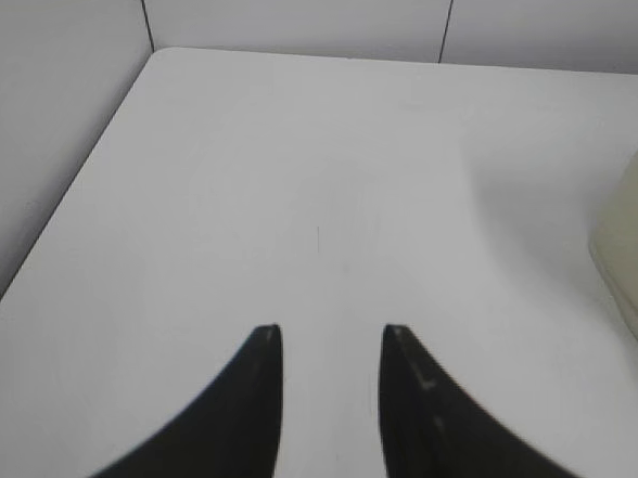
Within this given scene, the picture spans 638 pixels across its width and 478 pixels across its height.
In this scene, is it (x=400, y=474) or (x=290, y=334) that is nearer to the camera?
(x=400, y=474)

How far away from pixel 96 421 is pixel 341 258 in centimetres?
22.2

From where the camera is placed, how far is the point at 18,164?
0.472 m

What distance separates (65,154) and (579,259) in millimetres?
502

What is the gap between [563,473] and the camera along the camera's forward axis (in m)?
0.069

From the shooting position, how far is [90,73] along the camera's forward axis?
1.880 ft

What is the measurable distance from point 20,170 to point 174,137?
15.7 cm

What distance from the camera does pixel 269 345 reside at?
0.105 metres

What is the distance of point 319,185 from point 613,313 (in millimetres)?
277

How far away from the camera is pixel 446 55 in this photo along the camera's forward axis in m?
0.731

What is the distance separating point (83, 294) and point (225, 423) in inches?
15.59

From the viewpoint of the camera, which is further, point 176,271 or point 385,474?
point 176,271

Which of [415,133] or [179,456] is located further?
[415,133]

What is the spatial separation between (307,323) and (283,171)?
183 millimetres

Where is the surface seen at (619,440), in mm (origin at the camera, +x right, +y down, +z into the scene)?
(201, 135, 366)

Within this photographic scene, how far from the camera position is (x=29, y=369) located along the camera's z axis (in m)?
0.389

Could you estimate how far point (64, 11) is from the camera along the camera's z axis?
51.3 cm

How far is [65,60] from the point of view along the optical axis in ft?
1.722

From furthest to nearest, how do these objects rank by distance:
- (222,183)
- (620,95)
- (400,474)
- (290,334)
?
(620,95), (222,183), (290,334), (400,474)

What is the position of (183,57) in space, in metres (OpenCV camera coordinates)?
(-0.176, -0.236, 0.690)

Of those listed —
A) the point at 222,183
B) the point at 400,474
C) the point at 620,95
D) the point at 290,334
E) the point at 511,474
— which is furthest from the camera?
the point at 620,95

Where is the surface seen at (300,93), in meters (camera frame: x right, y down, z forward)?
(-0.023, -0.176, 0.640)

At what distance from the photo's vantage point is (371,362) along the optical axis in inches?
15.72
